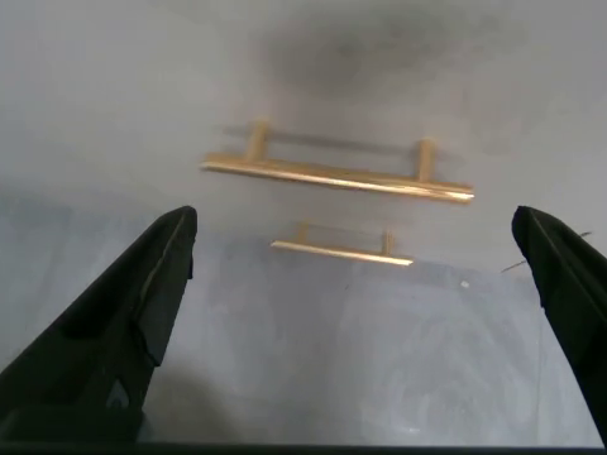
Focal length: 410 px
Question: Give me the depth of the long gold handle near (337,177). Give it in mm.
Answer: Roughly 246 millimetres.

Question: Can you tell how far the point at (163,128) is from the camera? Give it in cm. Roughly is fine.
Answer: Roughly 29 centimetres from the viewpoint.

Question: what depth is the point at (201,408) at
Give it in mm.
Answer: Maybe 622 millimetres.

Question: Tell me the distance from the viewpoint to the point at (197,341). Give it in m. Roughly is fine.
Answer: About 0.65 metres from the camera.

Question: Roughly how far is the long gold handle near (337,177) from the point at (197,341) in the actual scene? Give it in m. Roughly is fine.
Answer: 0.49 metres

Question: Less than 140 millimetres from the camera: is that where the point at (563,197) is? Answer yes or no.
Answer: no

